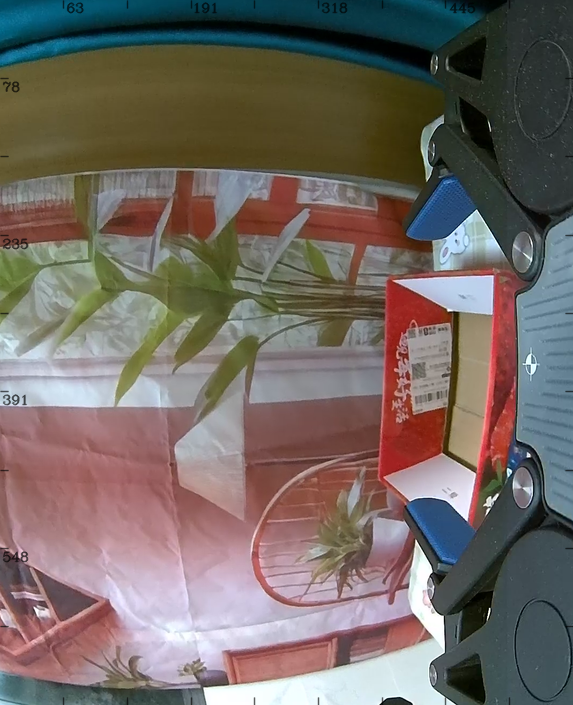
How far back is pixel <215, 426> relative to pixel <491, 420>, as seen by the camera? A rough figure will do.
Estimated 325 mm.
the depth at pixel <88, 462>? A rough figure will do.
640 mm, roughly.
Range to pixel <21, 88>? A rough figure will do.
Approximately 487 mm.
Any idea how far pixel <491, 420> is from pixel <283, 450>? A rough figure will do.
They're about 429 mm apart.
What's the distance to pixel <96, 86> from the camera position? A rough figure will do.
Its depth is about 529 mm.
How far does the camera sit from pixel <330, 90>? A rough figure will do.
It's 621 mm away.
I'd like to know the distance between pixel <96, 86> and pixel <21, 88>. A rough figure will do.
158 mm
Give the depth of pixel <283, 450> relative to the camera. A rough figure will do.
The camera is 710 mm from pixel <283, 450>.
